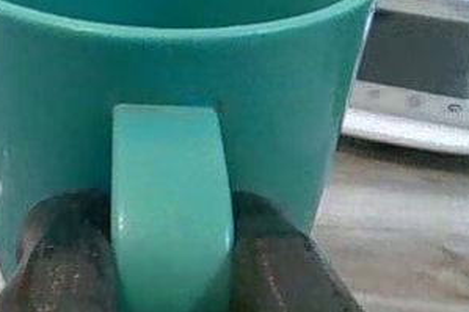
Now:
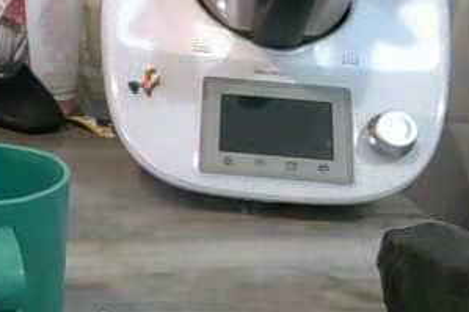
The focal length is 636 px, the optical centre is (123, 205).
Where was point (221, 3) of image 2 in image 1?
out of view
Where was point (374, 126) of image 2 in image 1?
out of view
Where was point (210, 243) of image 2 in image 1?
hidden
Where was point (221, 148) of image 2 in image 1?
hidden
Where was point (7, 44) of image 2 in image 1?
out of view
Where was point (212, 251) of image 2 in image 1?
hidden
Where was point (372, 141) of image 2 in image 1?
out of view
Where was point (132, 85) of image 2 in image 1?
out of view
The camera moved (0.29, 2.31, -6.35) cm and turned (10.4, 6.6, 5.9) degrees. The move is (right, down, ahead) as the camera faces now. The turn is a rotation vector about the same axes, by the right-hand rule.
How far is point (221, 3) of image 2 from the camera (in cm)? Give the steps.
Match in image 1: out of view, so can't triangulate
Depth by eye ≈ 54.9 cm
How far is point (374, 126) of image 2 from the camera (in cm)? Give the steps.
Match in image 1: out of view, so can't triangulate
Depth by eye ≈ 49.6 cm
